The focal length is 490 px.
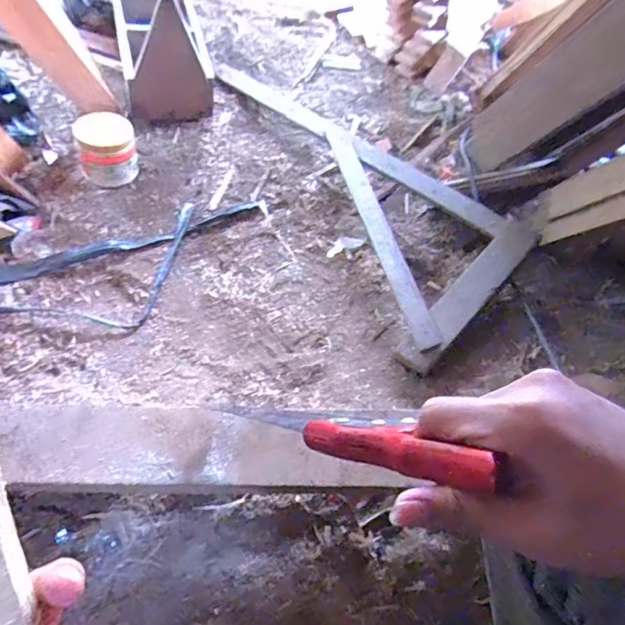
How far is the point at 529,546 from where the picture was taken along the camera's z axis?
21.1 centimetres

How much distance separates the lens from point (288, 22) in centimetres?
130.8

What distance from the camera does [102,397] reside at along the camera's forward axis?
0.69 m

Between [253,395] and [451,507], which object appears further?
[253,395]

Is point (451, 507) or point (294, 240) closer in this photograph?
point (451, 507)

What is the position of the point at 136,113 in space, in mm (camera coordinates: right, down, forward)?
(-363, -411, 1022)

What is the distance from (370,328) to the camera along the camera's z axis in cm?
83.3

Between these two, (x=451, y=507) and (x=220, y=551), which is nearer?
(x=451, y=507)

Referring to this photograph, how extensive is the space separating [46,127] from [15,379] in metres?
0.57

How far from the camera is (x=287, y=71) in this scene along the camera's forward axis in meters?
1.18

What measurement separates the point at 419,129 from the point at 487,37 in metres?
0.49

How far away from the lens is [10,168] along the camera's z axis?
2.831 feet

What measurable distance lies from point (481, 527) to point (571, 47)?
36.56 inches

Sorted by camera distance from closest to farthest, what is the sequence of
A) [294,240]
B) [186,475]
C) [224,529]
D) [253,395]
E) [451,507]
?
[451,507]
[186,475]
[224,529]
[253,395]
[294,240]

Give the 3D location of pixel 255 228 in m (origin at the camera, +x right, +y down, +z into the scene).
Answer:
(-0.108, -0.159, 0.934)

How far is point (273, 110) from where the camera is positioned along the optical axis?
108.9cm

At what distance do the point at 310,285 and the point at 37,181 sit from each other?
0.53 m

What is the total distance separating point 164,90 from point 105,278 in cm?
43.3

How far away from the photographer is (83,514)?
0.59 meters

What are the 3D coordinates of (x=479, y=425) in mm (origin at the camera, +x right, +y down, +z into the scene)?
(73, 49, 215)

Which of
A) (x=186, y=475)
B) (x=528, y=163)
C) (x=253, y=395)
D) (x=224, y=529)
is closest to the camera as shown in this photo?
(x=186, y=475)

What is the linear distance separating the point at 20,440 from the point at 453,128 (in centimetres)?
100.5

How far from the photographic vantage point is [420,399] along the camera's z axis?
752 millimetres
